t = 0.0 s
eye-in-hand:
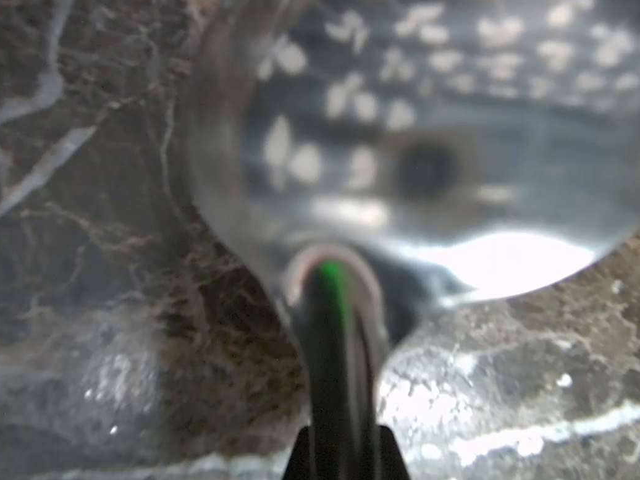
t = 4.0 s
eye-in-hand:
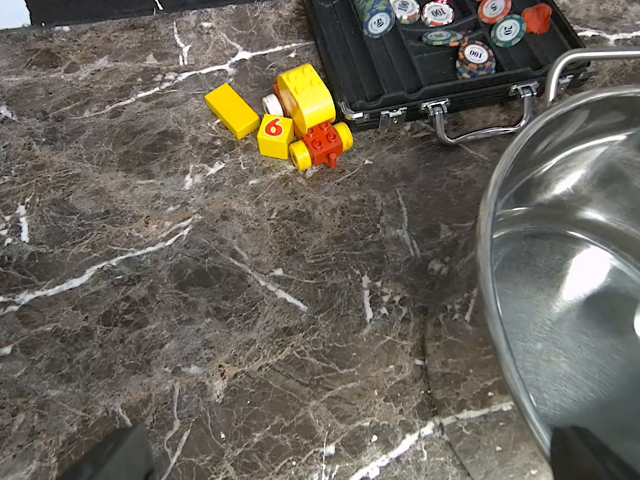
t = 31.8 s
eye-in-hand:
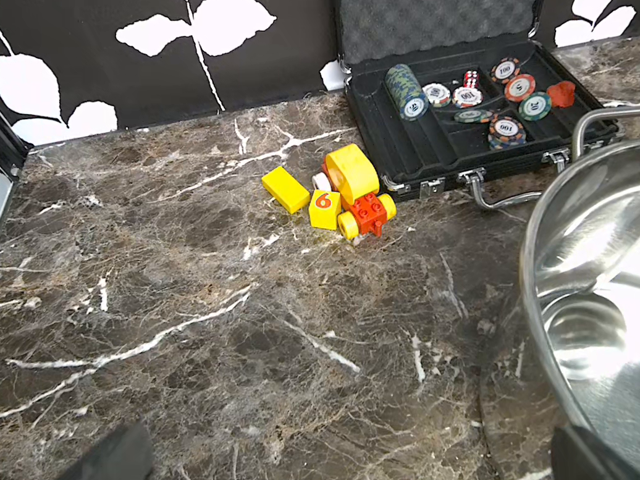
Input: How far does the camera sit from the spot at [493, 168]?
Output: 17.9 in
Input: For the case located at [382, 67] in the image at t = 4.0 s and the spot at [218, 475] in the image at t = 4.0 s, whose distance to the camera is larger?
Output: the case located at [382, 67] in the image at t = 4.0 s
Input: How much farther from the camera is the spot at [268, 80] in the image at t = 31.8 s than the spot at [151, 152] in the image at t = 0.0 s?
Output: 20.3 in
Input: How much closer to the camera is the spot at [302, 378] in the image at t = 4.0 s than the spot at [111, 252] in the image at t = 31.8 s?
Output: 5.2 in
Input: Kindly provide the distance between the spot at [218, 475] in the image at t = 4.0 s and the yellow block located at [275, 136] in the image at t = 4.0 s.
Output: 10.6 in
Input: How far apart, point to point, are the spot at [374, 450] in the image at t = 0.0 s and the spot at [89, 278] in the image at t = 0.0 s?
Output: 2.8 in
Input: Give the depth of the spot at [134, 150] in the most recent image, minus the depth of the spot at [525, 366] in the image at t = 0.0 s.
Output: 17.8 in
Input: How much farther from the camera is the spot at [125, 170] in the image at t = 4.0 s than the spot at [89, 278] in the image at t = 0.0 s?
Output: 12.9 in
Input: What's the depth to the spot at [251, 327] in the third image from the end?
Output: 4.1 in
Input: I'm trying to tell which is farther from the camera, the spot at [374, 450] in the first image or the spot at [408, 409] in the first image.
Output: the spot at [408, 409] in the first image
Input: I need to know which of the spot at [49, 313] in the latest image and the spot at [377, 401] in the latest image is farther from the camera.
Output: the spot at [49, 313] in the latest image
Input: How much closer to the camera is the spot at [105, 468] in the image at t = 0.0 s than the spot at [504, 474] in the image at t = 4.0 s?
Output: 8.2 in
